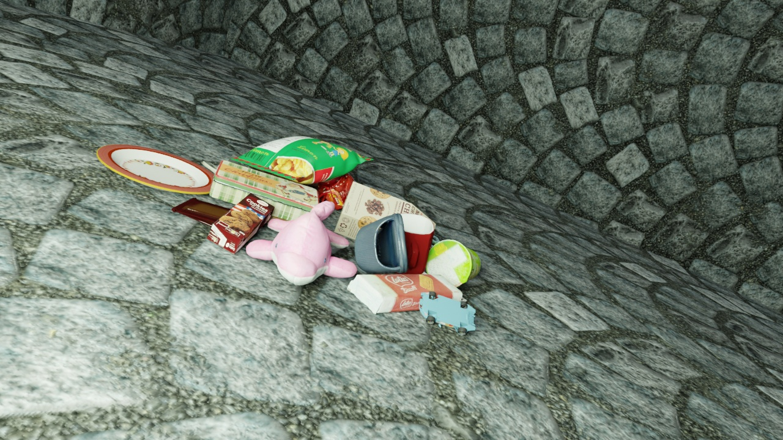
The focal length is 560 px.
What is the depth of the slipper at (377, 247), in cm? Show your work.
Edge pixels: (385, 216), (385, 273)
Physical size across the line of sight: about 10.1 cm
Apparent size = 273 - 216 = 57 px
Depth = focal length * physical size / apparent size = 560 * 10.1 / 57 = 99.2 cm
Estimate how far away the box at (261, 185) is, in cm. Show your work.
Edge pixels: (202, 164), (318, 200)
Physical size across the line of sight: about 23.4 cm
Apparent size = sqrt((318 - 202)^2 + (200 - 164)^2) = 121 px
Depth = focal length * physical size / apparent size = 560 * 23.4 / 121 = 108.3 cm
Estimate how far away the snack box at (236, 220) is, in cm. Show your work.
Edge pixels: (262, 199), (218, 245)
Physical size across the line of sight: about 10.8 cm
Apparent size = sqrt((262 - 218)^2 + (245 - 199)^2) = 64 px
Depth = focal length * physical size / apparent size = 560 * 10.8 / 64 = 94.5 cm
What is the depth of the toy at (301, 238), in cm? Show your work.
Edge pixels: (246, 247), (356, 272)
Physical size across the line of sight: about 18.9 cm
Apparent size = sqrt((356 - 246)^2 + (272 - 247)^2) = 113 px
Depth = focal length * physical size / apparent size = 560 * 18.9 / 113 = 93.7 cm
